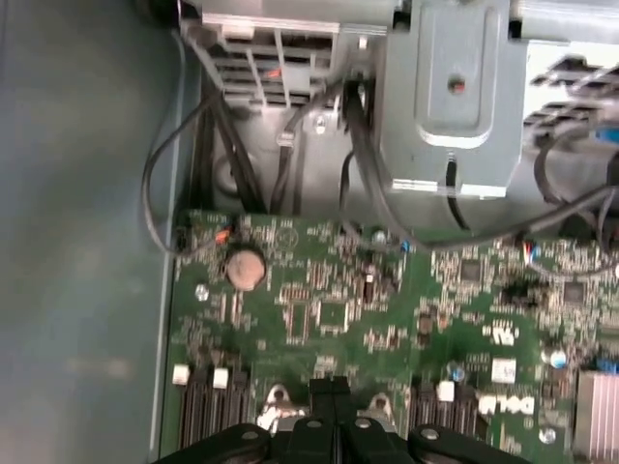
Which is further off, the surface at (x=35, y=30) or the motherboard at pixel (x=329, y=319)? The motherboard at pixel (x=329, y=319)
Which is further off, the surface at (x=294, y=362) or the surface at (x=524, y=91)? The surface at (x=294, y=362)
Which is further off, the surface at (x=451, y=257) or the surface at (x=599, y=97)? The surface at (x=451, y=257)
